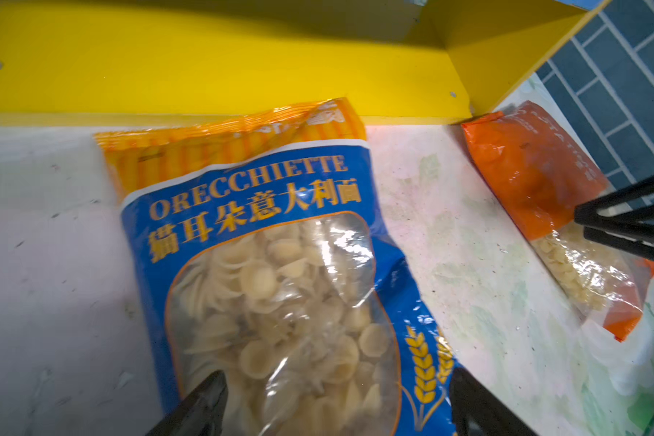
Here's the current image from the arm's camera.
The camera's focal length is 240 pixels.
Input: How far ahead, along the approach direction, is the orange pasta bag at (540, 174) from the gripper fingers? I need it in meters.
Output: Around 0.211 m.
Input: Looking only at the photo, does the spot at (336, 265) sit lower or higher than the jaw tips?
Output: Higher.
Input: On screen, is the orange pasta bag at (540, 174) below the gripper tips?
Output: No.
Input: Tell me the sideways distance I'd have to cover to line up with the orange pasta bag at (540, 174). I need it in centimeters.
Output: Right 23.3 cm.
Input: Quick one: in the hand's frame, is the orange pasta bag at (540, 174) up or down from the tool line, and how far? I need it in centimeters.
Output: Up 2.3 cm.
